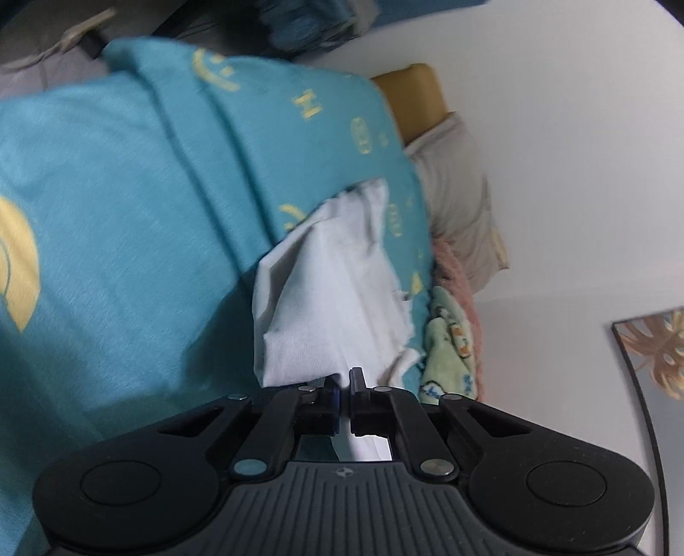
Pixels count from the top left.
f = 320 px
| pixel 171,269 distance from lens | 7.0 inches |
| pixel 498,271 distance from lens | 53.5 inches |
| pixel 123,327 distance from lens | 5.6 inches |
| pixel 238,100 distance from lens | 9.5 inches |
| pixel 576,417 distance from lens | 32.2 inches |
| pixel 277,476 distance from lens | 2.3 inches |
